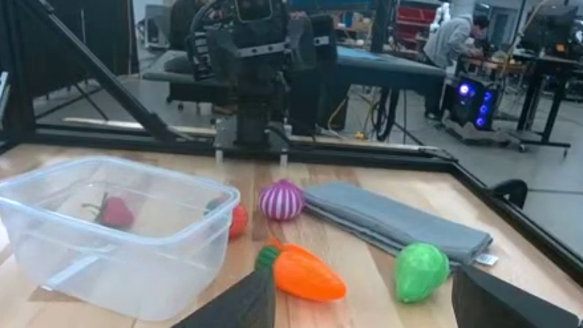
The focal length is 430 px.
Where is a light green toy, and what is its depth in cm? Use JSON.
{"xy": [421, 266], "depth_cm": 39.8}
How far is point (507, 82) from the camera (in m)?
5.04
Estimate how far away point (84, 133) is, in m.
0.70
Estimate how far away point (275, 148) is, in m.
0.72
